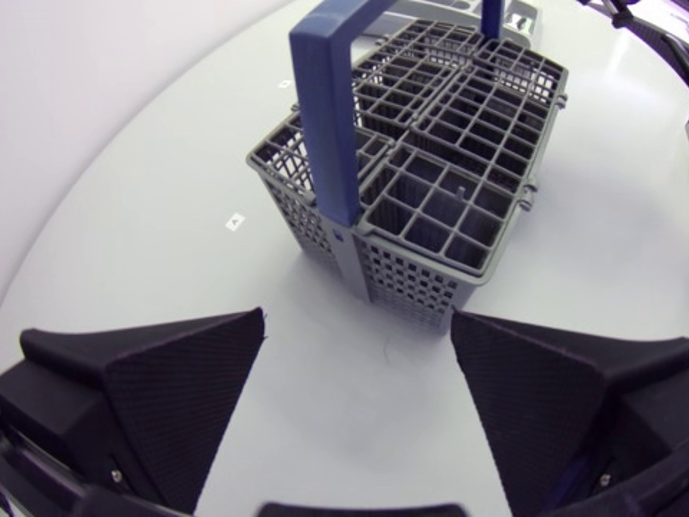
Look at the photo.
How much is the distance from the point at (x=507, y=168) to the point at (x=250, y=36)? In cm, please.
60
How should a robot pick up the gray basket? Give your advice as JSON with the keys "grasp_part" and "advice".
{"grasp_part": "blue handle", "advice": "Close the gripper firmly on the handle and lift straight up, keeping the basket level."}
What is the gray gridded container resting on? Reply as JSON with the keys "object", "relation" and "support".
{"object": "gray gridded container", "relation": "on", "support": "white table"}
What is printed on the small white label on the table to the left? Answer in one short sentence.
The small white label has a letter A on it.
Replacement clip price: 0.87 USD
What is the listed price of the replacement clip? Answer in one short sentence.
The replacement clip costs 0.87 USD.
